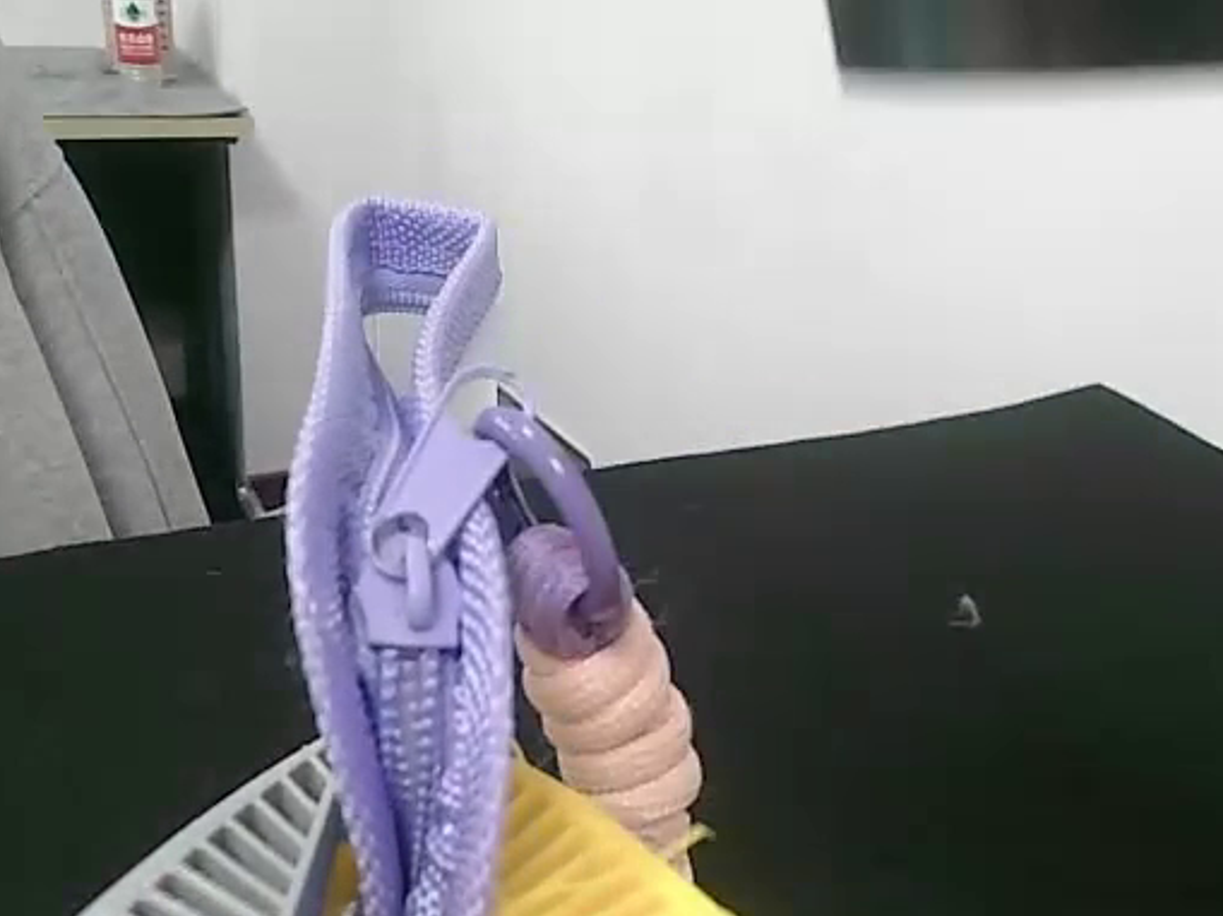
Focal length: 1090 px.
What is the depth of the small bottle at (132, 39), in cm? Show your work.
Physical size ≈ 8.9 cm
Edges: (106, 39), (171, 39)
Size in the image = 171 - 106 = 65 px
Distance from the camera = focal length · physical size / size in the image = 1090 · 8.9 / 65 = 149.2 cm
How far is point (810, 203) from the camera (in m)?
0.884
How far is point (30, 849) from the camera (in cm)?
32.9
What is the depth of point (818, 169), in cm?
87.1
